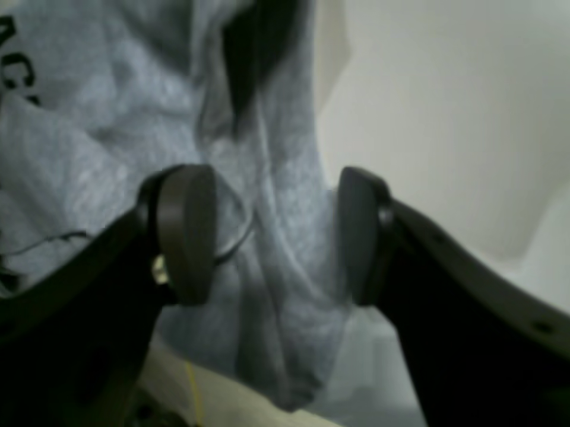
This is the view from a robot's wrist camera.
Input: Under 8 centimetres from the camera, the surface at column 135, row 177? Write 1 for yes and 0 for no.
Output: 0
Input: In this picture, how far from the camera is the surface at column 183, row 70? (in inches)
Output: 5.0 inches.
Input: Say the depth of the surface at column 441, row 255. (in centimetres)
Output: 7.1 centimetres.
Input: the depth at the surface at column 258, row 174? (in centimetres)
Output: 13.6 centimetres.
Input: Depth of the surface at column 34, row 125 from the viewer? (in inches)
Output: 6.5 inches.
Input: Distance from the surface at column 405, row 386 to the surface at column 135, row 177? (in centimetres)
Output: 14.4 centimetres.
